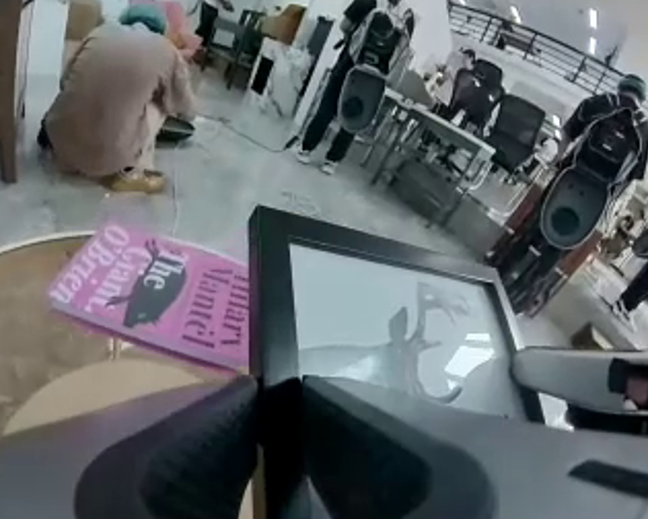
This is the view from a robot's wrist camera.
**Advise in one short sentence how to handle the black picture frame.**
Grip it gently by its rigid border and avoid pressing on the clear front.

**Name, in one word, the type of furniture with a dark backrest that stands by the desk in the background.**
Chair

**Which is at a greater distance from the camera, pixel (48, 42) or the pink book seen at (151, 295)?**
Pixel (48, 42) lies farther out.

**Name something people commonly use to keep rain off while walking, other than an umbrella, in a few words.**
A waterproof raincoat

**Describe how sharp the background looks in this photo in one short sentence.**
The background looks soft and slightly blurry, without much fine detail.

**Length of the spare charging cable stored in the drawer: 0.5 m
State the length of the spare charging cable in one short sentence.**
The spare charging cable is 0.5 m long.

